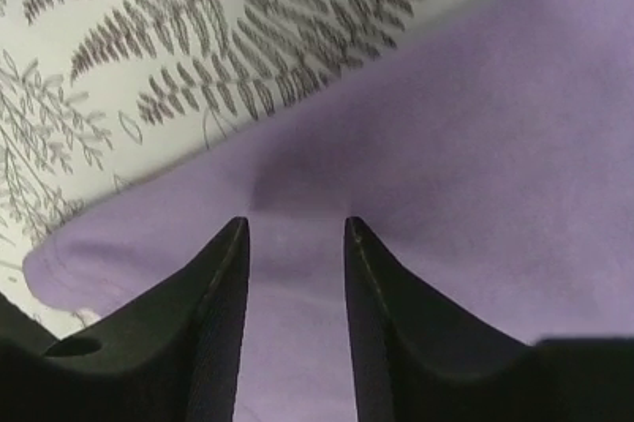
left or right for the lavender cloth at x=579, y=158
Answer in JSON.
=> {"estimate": "right"}
